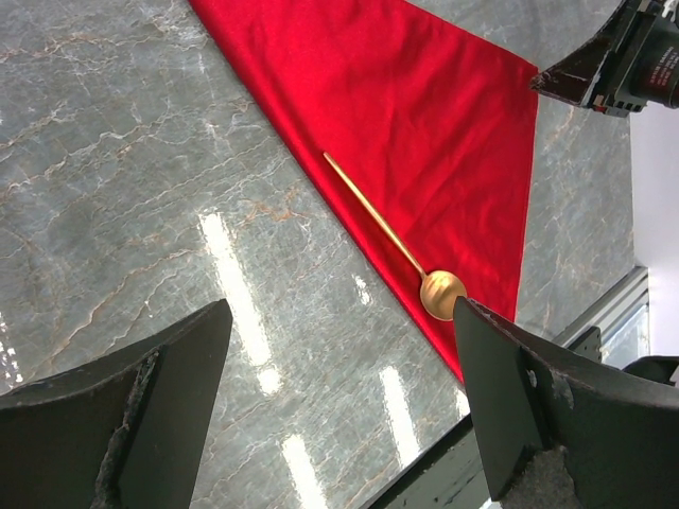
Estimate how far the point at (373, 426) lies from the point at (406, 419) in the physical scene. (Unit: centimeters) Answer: 4.5
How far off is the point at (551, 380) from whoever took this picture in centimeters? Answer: 8.0
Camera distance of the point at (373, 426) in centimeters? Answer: 40.3
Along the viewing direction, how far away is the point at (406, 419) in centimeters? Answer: 43.0
